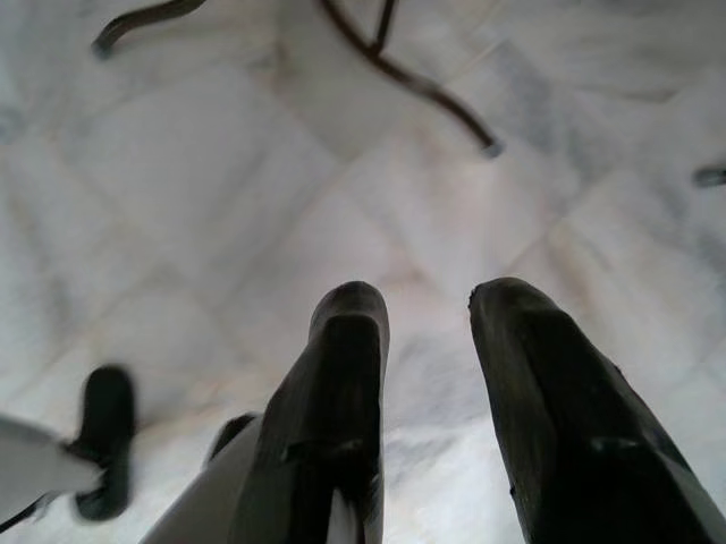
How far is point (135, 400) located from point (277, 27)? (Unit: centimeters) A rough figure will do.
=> 66 cm
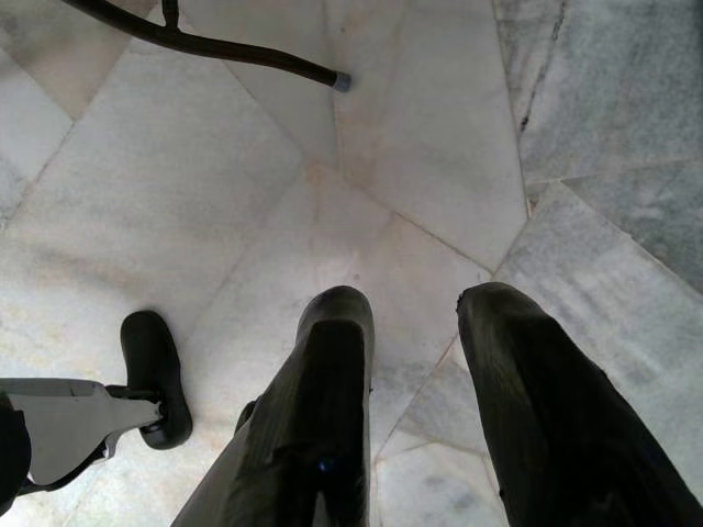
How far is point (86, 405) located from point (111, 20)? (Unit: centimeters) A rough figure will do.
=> 40 cm
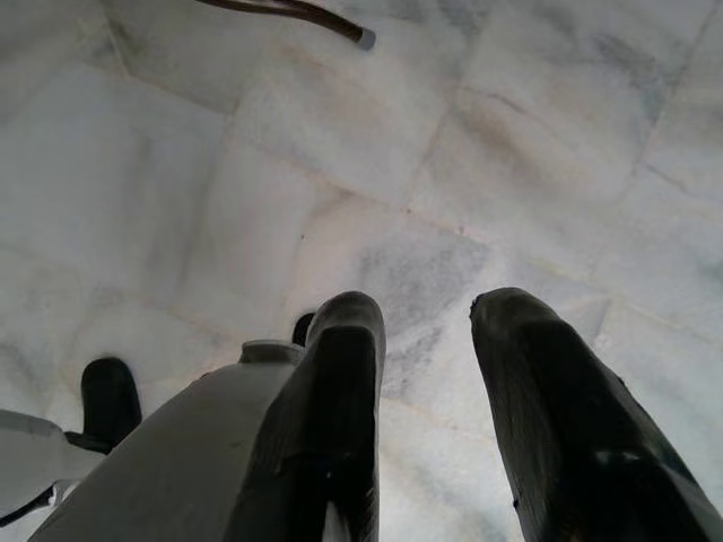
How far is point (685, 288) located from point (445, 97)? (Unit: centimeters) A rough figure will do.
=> 46 cm
